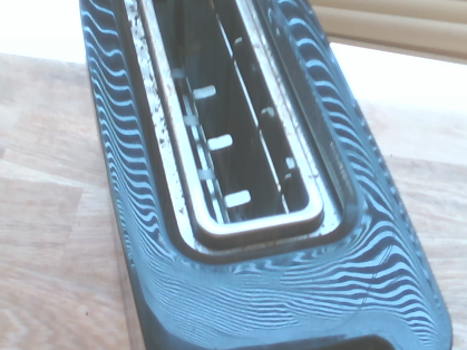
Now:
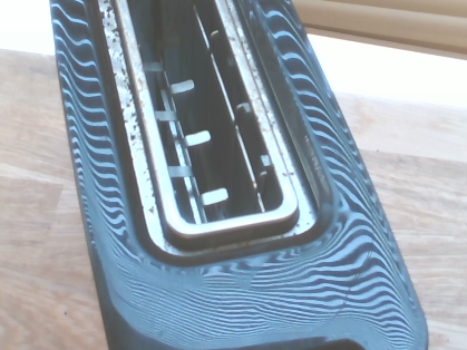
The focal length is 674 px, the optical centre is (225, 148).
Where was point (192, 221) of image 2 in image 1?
[218, 222]
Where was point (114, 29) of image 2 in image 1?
[141, 37]
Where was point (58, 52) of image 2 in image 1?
[89, 59]
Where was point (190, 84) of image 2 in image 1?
[211, 89]
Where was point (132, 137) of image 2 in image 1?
[161, 141]
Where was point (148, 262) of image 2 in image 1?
[181, 260]
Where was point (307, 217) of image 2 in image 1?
[331, 218]
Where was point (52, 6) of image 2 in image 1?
[83, 13]
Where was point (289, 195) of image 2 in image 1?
[314, 197]
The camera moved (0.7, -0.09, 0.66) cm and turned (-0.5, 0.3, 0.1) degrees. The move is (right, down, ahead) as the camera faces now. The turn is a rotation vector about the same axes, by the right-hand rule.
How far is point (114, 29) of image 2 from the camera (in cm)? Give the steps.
In image 1: (141, 37)
Lens distortion: small
Corrected for the turn = (141, 37) rotated by (0.5, -0.3, -0.1) degrees = (137, 31)
Parallax in x = 137 - 114 = 23 px
Pixels from centre = 137 - 225 = -88 px
Depth = (focal length * move right - pixels from centre * move ahead) / parallax = (674 * 0.7 - (-88) * 0.66) / 23 = (471.8 - (-58.08)) / 23 = 529.88 / 23 = 23.0 cm
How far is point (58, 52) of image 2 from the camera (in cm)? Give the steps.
In image 1: (89, 59)
Lens distortion: small
Corrected for the turn = (89, 59) rotated by (0.5, -0.3, -0.1) degrees = (85, 53)
Parallax in x = 85 - 58 = 27 px
Pixels from centre = 85 - 225 = -140 px
Depth = (focal length * move right - pixels from centre * move ahead) / parallax = (674 * 0.7 - (-140) * 0.66) / 27 = (471.8 - (-92.4)) / 27 = 564.2 / 27 = 20.9 cm
